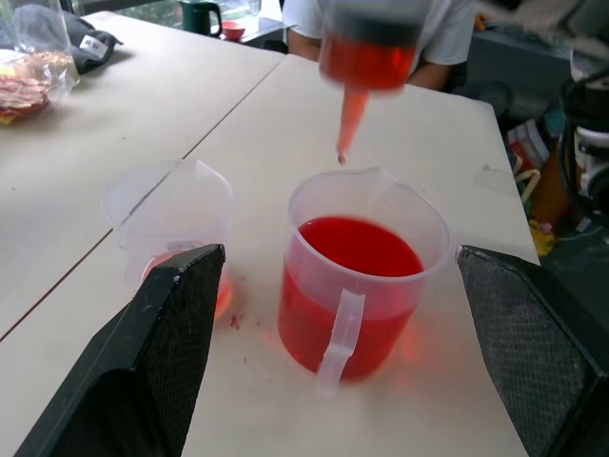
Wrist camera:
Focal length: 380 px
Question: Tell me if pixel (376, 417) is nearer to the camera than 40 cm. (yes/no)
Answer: yes

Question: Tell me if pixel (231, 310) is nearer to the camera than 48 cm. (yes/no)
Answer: yes

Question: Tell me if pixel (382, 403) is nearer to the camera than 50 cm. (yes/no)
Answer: yes

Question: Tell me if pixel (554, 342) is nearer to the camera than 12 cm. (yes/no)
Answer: yes

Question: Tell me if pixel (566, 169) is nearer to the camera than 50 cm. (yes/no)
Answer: yes

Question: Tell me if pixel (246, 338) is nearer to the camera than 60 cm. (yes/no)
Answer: yes

